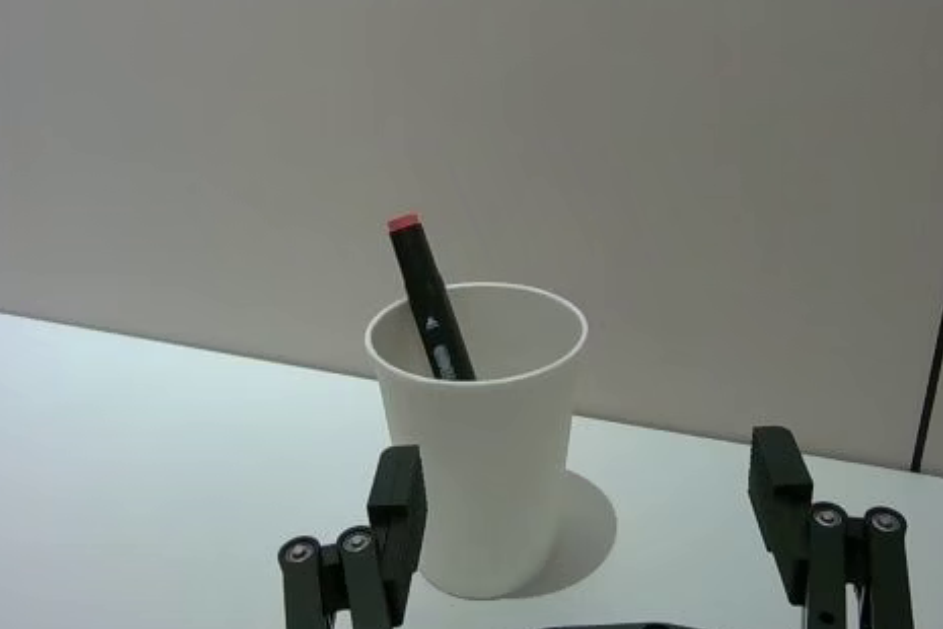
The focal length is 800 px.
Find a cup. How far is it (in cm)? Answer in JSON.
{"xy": [487, 433], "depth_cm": 28.8}
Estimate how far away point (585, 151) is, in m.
0.405
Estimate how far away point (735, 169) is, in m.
0.386
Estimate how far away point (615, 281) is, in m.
0.428
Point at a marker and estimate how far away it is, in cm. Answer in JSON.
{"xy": [424, 287], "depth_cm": 33.5}
